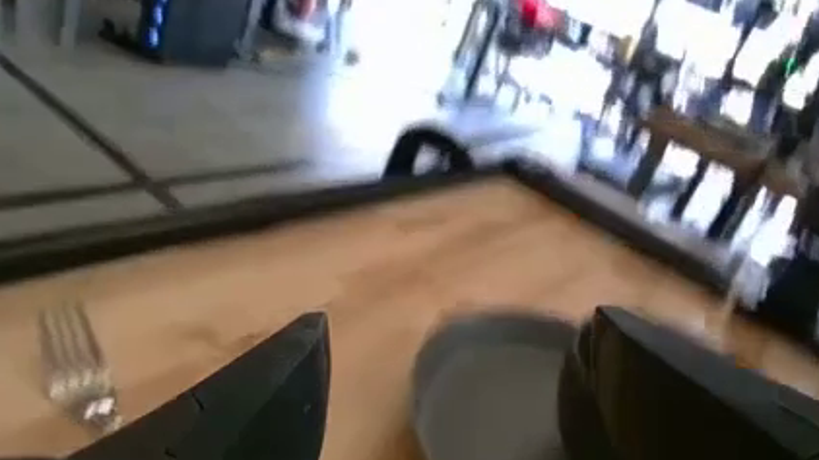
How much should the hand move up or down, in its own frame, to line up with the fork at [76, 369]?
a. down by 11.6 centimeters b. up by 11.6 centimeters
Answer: a
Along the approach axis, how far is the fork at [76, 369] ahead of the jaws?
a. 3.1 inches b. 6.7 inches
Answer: b
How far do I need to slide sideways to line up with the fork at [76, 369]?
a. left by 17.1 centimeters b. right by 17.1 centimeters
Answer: a
